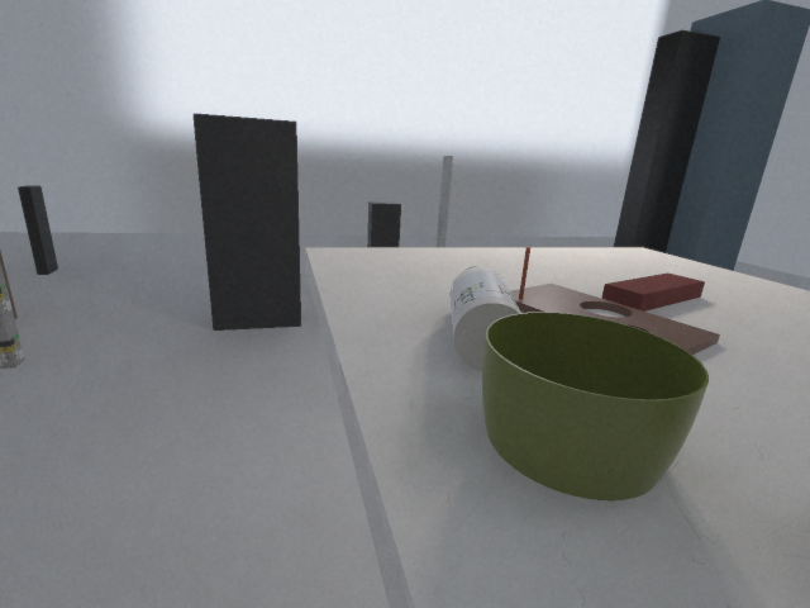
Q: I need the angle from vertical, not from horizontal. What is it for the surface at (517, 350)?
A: ~5°.
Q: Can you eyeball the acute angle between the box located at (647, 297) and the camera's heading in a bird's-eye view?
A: ~56°.
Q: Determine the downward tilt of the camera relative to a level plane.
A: ~19°.
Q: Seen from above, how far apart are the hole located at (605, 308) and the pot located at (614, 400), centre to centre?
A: ~234 mm.
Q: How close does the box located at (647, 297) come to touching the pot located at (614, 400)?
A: ~223 mm.
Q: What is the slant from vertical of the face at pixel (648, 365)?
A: ~3°.
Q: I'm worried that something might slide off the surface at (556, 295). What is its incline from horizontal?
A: ~0°.
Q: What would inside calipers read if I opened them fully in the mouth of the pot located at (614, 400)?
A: ~99 mm.
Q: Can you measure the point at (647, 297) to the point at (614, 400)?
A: ~328 mm.
